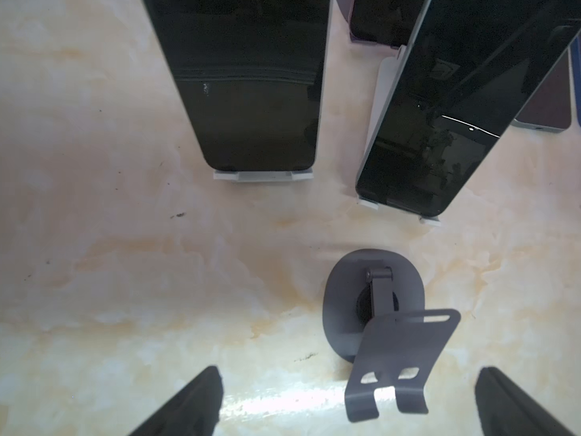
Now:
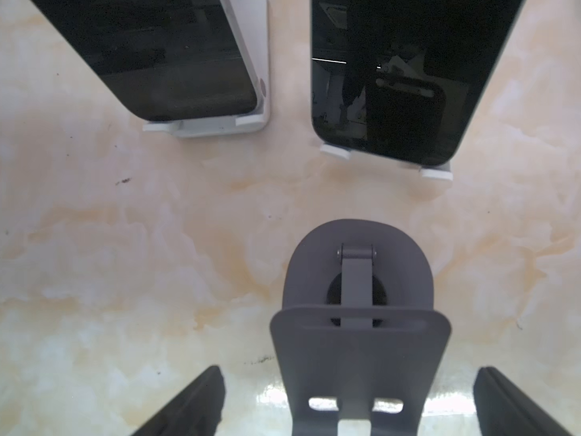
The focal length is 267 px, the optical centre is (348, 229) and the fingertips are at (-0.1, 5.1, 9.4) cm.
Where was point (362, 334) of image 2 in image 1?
[412, 326]
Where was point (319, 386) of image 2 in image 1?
[376, 364]
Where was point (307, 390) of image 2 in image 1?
[367, 367]
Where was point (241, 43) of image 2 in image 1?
[320, 119]
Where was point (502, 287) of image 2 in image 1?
[464, 292]
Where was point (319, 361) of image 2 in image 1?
[382, 346]
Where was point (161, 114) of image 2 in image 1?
[228, 165]
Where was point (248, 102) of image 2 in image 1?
[305, 163]
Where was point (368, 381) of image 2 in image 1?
[405, 357]
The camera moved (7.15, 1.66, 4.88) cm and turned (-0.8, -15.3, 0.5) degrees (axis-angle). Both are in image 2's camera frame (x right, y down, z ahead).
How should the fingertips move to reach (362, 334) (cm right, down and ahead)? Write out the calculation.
In image 1: (412, 326)
Lens distortion: small
Corrected for the turn = (412, 326) rotated by (0.8, 15.3, -0.5) degrees = (495, 331)
Shift in x = 495 - 362 = 133 px
Pixels from centre = 495 - 348 = 147 px
Depth = (focal length * move right - pixels from centre * move ahead) / shift = (267 * 7.15 - 147 * 4.88) / 133 = (1909.05 - 717.36) / 133 = 1191.69 / 133 = 9.0 cm
Right of the camera ~ 0.5 cm
Down from the camera ~ 3.3 cm
Offset = (right, down, depth) - fingertips = (0.5, 3.3, 9.0) - (-0.1, 5.1, 9.4) = (0.6, -1.8, -0.4) cm
If I closed now, would that point be between the fingertips? no
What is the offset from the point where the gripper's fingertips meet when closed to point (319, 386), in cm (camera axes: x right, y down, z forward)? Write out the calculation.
In image 1: (376, 364)
Lens distortion: small
Corrected for the turn = (376, 364) rotated by (0.8, 15.3, -0.5) degrees = (453, 368)
Shift in x = 453 - 319 = 134 px
Pixels from centre = 453 - 348 = 105 px
Depth = (focal length * move right - pixels from centre * move ahead) / shift = (267 * 7.15 - 105 * 4.88) / 134 = (1909.05 - 512.4) / 134 = 1396.65 / 134 = 10.4 cm
Right of the camera ~ -1.1 cm
Down from the camera ~ 5.7 cm
Offset = (right, down, depth) - fingertips = (-1.1, 5.7, 10.4) - (-0.1, 5.1, 9.4) = (-1.0, 0.6, 1.0) cm
If I closed now, would that point be between the fingertips? maybe
